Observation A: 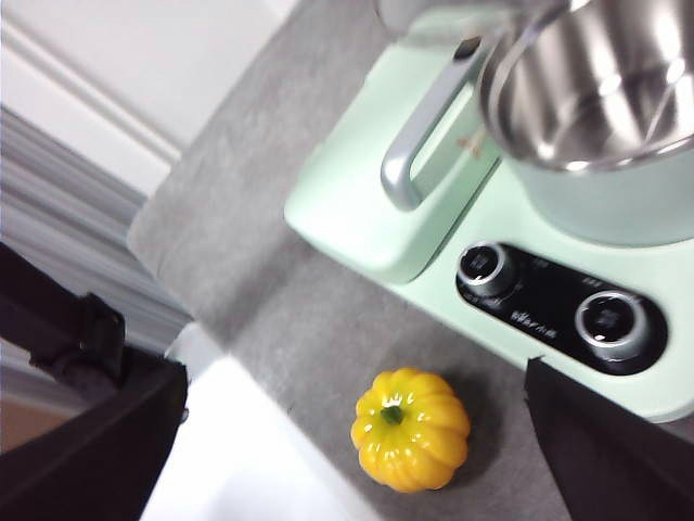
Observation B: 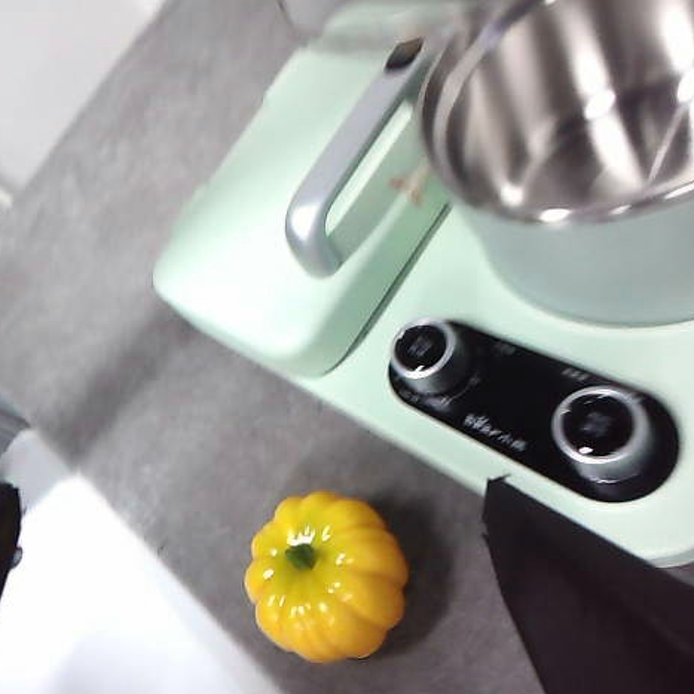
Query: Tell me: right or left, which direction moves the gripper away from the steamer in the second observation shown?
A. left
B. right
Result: A. left
